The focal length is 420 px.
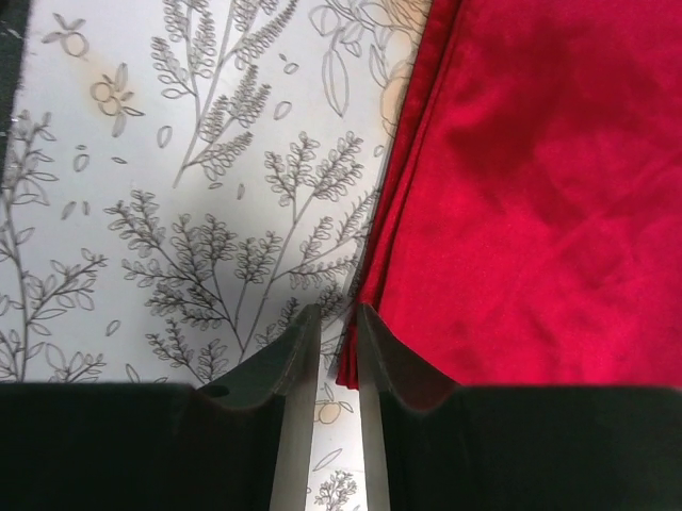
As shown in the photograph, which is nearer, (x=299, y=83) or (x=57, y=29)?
(x=57, y=29)

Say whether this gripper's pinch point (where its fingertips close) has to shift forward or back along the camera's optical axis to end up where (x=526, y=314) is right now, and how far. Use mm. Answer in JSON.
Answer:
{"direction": "forward", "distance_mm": 40}

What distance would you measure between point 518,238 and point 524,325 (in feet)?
0.137

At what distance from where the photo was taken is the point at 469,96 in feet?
0.507

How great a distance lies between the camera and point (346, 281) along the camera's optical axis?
0.156 metres

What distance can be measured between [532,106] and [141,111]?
5.62 inches

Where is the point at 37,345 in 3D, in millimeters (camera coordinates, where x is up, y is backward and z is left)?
(-25, -123, 90)

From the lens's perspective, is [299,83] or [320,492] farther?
[320,492]

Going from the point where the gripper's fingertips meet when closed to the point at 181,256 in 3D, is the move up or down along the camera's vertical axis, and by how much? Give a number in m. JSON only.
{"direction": "up", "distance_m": 0.020}

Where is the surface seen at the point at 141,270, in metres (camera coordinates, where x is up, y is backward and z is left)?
(-0.003, -0.129, 0.062)

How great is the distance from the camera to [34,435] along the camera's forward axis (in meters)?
0.032

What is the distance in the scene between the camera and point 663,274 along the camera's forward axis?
0.722ft

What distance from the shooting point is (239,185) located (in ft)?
0.440

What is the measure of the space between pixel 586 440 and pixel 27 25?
144mm

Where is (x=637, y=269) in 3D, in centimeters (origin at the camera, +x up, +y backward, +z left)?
(-0.5, -21.2, -15.2)

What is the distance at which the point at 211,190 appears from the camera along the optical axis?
0.131m

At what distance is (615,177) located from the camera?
191 millimetres

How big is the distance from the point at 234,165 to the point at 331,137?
3.4 centimetres

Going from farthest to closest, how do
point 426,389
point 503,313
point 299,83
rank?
point 503,313 → point 299,83 → point 426,389

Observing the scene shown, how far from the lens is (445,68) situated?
0.148 m

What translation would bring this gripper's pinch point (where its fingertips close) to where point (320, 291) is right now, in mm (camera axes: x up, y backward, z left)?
(8, -3, 6)

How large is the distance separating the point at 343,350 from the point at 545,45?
14.3cm

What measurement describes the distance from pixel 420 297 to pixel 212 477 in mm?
135

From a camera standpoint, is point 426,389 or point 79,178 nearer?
point 426,389

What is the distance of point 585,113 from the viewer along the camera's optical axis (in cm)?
17.6

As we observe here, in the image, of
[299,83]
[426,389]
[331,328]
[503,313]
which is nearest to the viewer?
[426,389]

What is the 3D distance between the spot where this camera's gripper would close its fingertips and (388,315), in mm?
23
